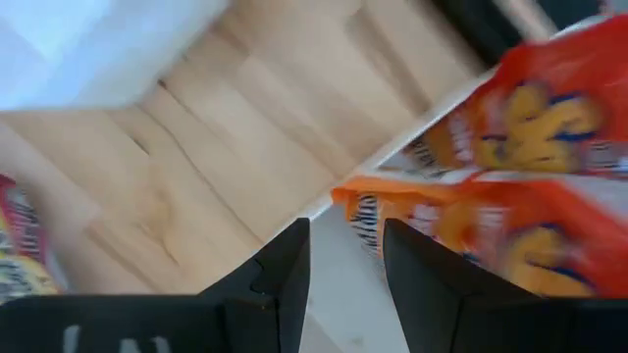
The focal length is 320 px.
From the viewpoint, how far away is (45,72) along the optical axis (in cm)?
10.9

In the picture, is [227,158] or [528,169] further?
[227,158]

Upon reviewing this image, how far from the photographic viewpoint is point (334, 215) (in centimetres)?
20.1

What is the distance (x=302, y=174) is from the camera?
198 mm

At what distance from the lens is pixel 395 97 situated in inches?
7.69

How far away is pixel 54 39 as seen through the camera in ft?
0.351

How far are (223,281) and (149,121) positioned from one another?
0.160 m

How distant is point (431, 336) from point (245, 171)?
150 millimetres

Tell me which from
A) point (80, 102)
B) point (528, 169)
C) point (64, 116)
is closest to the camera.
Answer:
point (528, 169)

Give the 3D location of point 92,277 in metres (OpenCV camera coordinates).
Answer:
(-0.143, 0.064, 0.199)

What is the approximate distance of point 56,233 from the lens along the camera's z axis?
0.194m

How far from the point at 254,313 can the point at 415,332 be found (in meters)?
0.050

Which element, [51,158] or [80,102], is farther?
[51,158]

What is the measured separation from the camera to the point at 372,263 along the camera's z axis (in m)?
0.205

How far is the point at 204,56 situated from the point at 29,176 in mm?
129

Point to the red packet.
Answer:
(492, 186)

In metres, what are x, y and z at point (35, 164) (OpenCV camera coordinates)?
(-0.170, -0.008, 0.189)

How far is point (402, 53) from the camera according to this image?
192 mm
